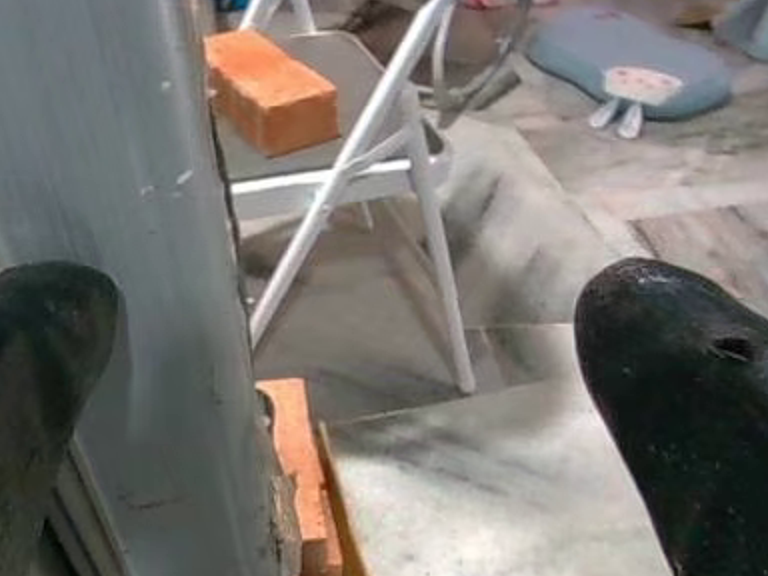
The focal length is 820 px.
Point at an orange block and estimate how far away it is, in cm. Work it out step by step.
Pixel: (277, 101)
Edges: (240, 132), (291, 58)
Size in the image = sqrt((291 - 240)^2 + (132 - 58)^2) = 90 px
Actual size ≈ 10.3 cm
Depth = focal length * actual size / size in the image = 820 * 10.3 / 90 = 93.8 cm
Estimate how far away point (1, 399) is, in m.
0.073
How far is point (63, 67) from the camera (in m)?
0.092
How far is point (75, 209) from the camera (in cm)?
10.1
